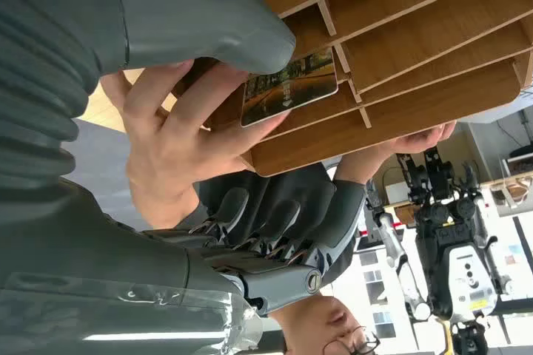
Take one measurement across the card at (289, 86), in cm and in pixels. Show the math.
True size: about 5.3 cm
Opposite edges: (242, 104), (335, 69)
Size in pixels = sqrt((335 - 242)^2 + (104 - 69)^2) = 99 px
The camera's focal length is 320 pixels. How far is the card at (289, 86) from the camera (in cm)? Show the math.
Depth = focal length * true size / size in pixels = 320 * 5.3 / 99 = 17.1 cm
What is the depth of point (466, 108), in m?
0.207
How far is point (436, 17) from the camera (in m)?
0.174
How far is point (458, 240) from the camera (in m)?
1.844
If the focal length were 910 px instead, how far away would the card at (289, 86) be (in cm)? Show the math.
Depth = focal length * true size / size in pixels = 910 * 5.3 / 99 = 48.7 cm
